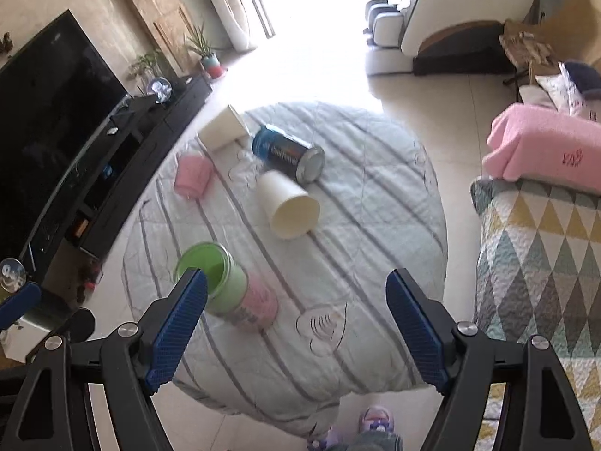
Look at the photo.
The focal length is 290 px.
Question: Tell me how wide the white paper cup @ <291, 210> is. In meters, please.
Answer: 0.06m

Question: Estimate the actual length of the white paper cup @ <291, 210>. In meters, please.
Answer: 0.10m

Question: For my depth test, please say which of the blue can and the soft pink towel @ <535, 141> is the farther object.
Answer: The soft pink towel

